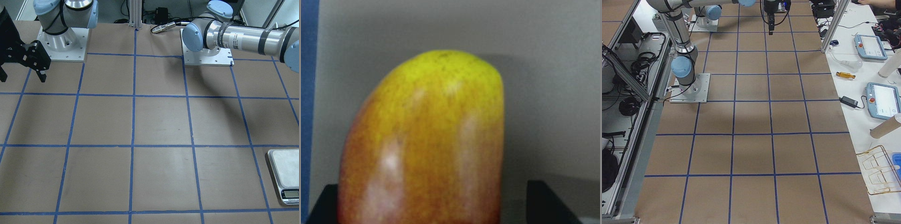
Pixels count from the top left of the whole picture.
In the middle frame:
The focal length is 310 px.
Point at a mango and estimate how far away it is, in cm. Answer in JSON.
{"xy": [427, 151], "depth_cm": 10.1}
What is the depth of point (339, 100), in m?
0.158
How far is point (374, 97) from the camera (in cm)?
11.6
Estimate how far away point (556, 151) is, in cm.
14.7
